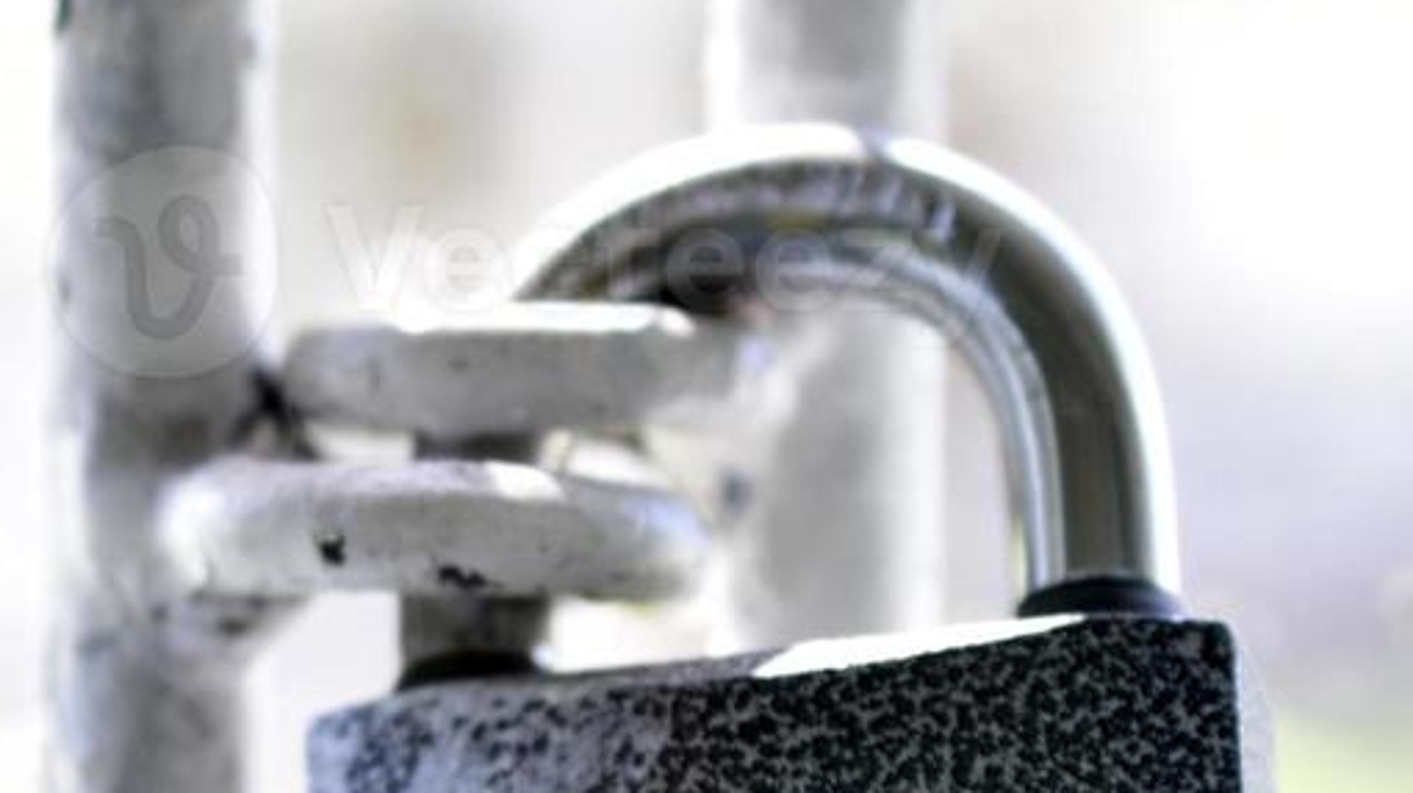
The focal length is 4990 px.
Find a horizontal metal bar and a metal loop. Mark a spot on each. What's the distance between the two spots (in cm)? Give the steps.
Horizontal metal bar: at (430, 530), depth: about 31.3 cm
Metal loop: at (932, 275), depth: about 31.4 cm
Difference in the image plane: about 3.6 cm
Depth difference = 31.4 - 31.3 = 0.1 cm
Total distance = sqrt(difference in the image plane^2 + depth difference^2) = sqrt(3.6^2 + 0.1^2) = 3.6 cm
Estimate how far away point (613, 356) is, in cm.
31.5
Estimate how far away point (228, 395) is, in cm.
34.0
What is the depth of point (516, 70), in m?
0.440
